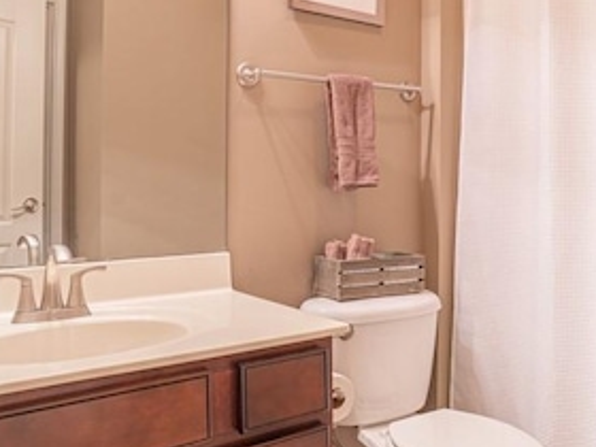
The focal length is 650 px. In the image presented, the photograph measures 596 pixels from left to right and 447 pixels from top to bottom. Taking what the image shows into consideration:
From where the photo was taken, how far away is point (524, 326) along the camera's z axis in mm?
1971

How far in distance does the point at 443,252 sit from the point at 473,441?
0.70 metres

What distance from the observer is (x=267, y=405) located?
1.25 meters

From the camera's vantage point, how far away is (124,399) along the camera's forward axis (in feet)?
3.64

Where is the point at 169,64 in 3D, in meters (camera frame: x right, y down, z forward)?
(-0.32, -0.41, 1.67)

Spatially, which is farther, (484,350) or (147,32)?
(484,350)

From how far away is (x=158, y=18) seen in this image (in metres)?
1.64

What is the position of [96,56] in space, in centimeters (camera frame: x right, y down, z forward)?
(-47, -40, 158)

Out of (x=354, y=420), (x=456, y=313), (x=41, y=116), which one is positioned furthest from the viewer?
(x=456, y=313)

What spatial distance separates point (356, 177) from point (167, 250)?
57cm

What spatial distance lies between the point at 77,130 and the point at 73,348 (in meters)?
0.51

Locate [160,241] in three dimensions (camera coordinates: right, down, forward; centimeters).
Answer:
(-34, 4, 168)

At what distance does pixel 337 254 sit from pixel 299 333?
2.13ft

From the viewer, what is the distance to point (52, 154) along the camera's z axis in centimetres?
155

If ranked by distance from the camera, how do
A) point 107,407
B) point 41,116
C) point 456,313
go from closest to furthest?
point 107,407, point 41,116, point 456,313

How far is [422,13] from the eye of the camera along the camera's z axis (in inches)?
84.1

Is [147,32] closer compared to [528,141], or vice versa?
[147,32]

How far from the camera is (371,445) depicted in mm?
1734

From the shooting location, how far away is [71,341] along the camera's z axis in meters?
1.39

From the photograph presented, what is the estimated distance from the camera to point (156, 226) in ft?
5.49

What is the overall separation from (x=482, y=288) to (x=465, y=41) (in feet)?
2.73

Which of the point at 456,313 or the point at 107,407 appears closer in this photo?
the point at 107,407

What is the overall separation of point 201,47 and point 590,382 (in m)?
1.40
